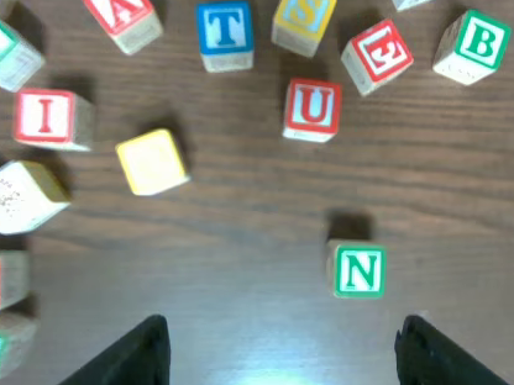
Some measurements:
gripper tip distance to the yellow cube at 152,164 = 6.2in
